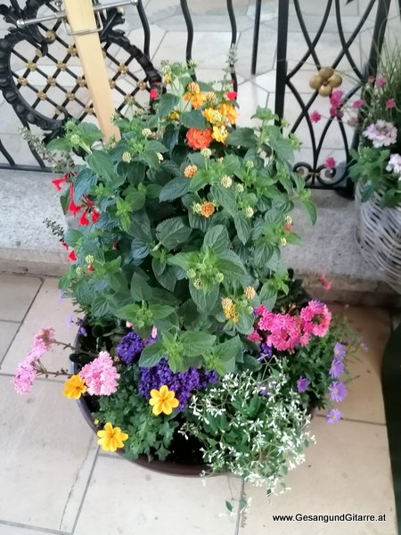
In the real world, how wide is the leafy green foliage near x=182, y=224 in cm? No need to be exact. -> Maybe 39 cm.
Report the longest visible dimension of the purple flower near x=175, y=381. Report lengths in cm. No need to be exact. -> That's around 12 cm.
